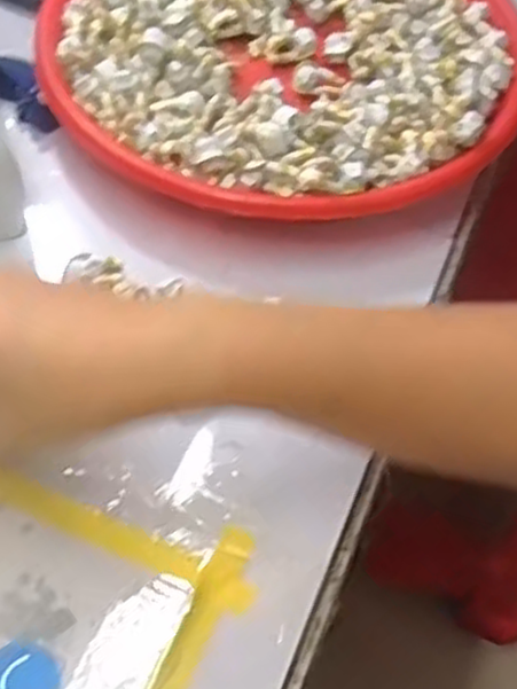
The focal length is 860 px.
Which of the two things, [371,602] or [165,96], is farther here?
[371,602]

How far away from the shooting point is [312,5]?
0.585 meters

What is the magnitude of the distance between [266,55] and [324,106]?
10.0cm

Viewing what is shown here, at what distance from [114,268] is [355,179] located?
0.444ft

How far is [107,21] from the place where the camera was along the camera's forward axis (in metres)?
0.532

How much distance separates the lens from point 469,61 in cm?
52.5

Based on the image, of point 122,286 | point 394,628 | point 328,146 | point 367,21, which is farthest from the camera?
point 394,628

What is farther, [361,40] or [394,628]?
[394,628]

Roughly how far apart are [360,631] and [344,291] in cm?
92.8

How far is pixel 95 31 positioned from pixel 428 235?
9.17 inches

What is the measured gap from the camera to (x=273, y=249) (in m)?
0.472

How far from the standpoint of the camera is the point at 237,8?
0.563 m

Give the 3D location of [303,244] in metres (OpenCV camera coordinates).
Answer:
(0.024, -0.054, 0.471)

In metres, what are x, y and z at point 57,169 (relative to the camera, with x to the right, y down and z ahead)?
(-0.121, -0.106, 0.518)

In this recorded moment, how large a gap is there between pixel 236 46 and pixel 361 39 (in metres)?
0.080

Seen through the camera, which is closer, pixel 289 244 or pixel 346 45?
pixel 289 244

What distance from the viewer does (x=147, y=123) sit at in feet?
1.652

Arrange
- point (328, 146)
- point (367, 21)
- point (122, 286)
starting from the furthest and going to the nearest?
point (367, 21)
point (328, 146)
point (122, 286)

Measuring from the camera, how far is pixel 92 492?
38.0cm

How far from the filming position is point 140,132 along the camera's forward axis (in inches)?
19.44

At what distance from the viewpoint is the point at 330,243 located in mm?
470

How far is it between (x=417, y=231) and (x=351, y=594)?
2.969 ft

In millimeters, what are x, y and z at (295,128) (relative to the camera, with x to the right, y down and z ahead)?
(20, -119, 484)
